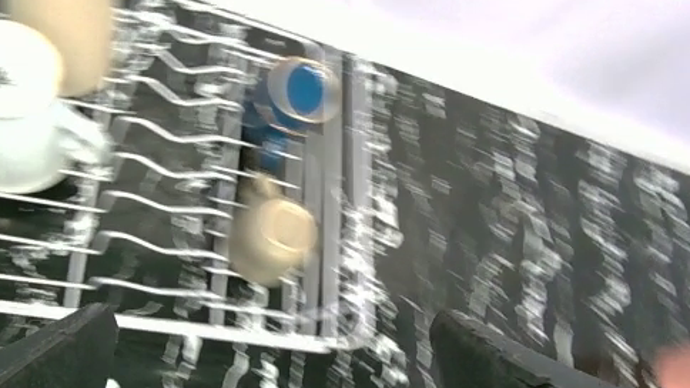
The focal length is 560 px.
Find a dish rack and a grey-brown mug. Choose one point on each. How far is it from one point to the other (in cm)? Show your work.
Dish rack: pixel (181, 324), depth ≈ 44.4 cm
Grey-brown mug: pixel (273, 233), depth ≈ 41.2 cm
Offset across the image ≈ 10.2 cm
Depth offset = 44.4 - 41.2 = 3.2 cm
Straight-line distance = √(offset across the image² + depth offset²) = √(10.2² + 3.2²) = 10.7 cm
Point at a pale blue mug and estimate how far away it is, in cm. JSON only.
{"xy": [2, 107], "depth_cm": 32.1}
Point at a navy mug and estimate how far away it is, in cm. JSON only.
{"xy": [302, 92], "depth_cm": 43.1}
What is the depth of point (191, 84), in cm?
51.5
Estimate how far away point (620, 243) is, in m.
0.684
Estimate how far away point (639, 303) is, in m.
0.662
